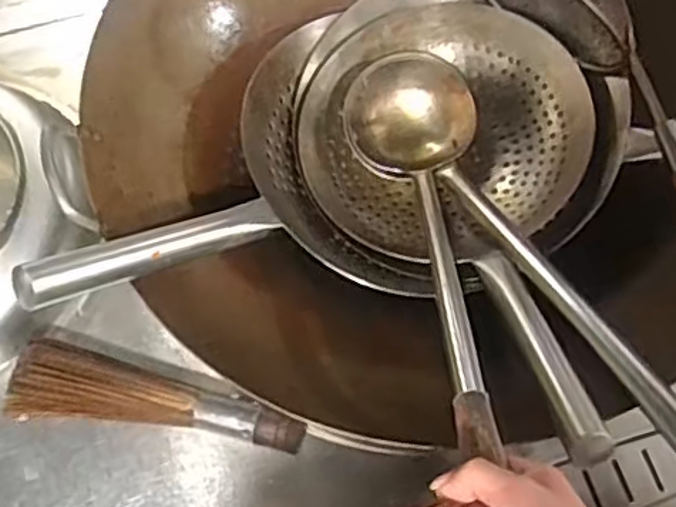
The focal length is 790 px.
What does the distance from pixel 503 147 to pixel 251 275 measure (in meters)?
0.300

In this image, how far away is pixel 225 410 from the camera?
0.733 metres

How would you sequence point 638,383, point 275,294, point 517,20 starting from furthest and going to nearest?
1. point 517,20
2. point 275,294
3. point 638,383

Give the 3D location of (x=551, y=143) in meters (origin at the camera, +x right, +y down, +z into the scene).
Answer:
(0.211, -0.109, 0.776)

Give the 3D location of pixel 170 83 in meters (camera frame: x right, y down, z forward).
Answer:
(-0.158, -0.161, 0.753)

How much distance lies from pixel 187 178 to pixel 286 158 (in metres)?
0.098

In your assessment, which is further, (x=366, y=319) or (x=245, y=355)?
(x=366, y=319)

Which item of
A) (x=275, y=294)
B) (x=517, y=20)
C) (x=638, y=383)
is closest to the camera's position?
(x=638, y=383)

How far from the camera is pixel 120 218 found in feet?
2.112

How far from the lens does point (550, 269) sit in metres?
0.648

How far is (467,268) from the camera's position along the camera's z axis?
2.306 ft

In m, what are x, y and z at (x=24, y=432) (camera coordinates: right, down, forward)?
(-0.304, 0.174, 0.779)

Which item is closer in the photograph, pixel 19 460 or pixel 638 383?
pixel 638 383

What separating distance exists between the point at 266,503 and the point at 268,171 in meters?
0.308

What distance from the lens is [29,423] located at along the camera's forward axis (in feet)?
2.567

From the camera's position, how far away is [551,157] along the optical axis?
0.770 metres

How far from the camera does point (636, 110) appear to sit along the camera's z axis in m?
0.711

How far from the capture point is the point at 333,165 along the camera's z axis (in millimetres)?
805

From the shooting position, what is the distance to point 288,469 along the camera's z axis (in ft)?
2.448

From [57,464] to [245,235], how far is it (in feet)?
1.023

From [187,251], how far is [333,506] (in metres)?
0.306

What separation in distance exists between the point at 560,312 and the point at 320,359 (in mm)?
197
